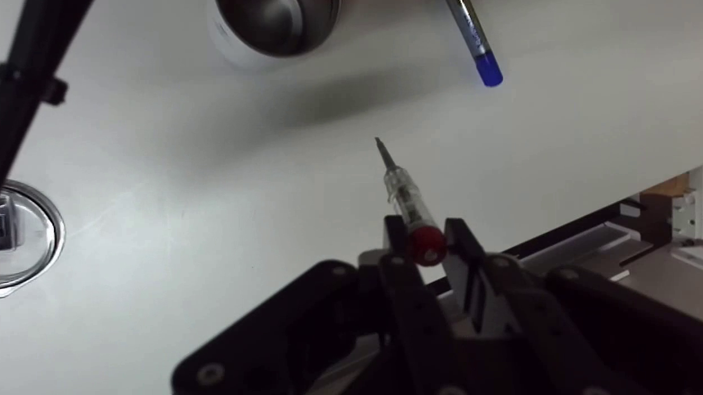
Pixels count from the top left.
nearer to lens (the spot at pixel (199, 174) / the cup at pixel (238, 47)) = The cup at pixel (238, 47).
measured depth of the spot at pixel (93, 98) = 320 mm.
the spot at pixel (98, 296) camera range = 345 mm.
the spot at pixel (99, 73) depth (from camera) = 318 mm.
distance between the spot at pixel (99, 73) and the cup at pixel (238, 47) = 118 mm.
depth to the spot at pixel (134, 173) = 339 mm.
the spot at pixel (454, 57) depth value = 427 mm.
